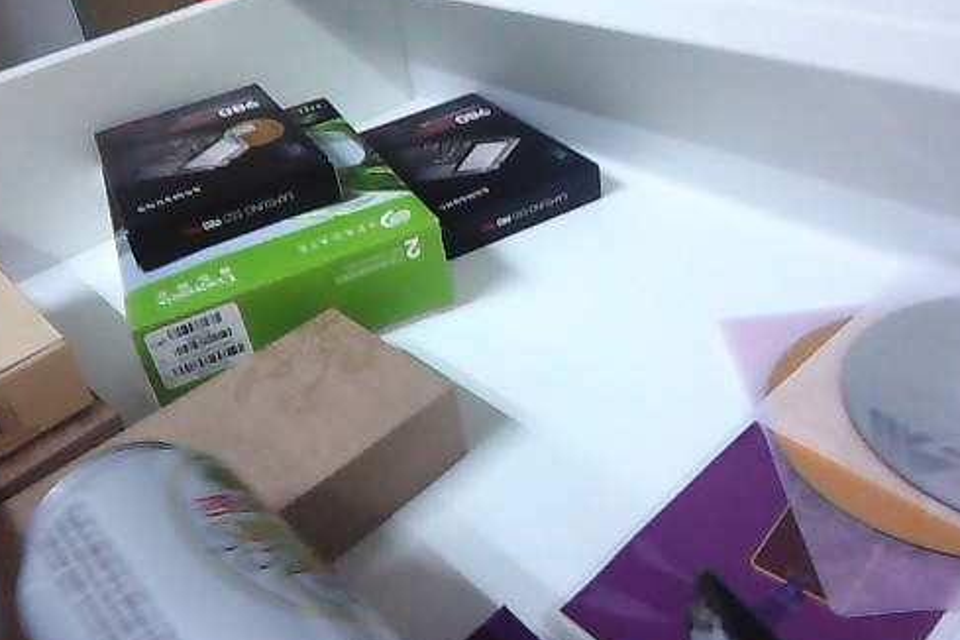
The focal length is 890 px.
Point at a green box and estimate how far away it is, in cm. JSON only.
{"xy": [364, 258], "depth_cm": 39.2}
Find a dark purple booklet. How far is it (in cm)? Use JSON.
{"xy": [727, 525], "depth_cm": 29.3}
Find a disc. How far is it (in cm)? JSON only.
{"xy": [917, 368], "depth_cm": 32.6}
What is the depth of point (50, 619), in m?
0.213
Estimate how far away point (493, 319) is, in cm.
41.0
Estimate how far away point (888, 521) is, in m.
0.284
